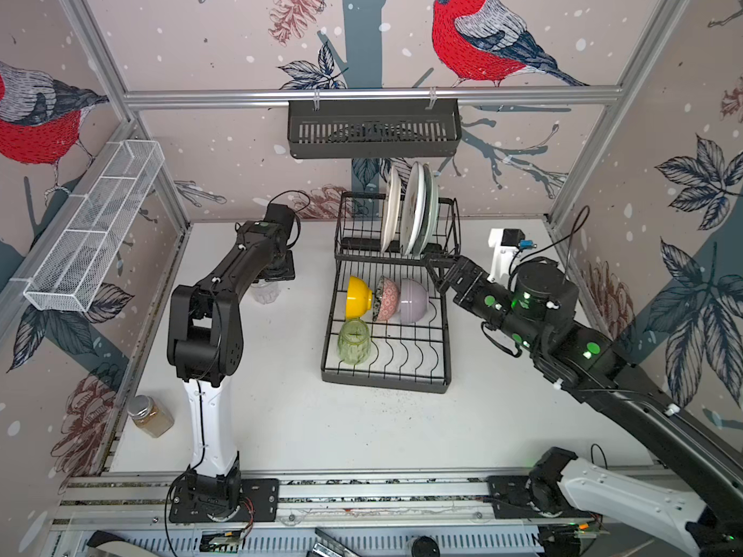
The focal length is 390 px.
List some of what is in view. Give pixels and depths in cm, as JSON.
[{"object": "white wire mesh shelf", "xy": [100, 220], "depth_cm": 80.8}, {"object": "cream white plate", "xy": [391, 209], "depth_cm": 75.8}, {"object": "pale green plate", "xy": [431, 191], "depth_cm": 75.4}, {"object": "white plate blue rim", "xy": [415, 212], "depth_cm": 74.6}]
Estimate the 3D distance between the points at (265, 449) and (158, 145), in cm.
72.6
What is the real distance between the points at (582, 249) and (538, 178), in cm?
24.2
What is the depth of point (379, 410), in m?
0.859
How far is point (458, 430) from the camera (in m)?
0.836
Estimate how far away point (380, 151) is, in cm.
92.3
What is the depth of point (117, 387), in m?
0.941
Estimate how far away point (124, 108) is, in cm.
94.1
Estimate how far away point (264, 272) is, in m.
0.883
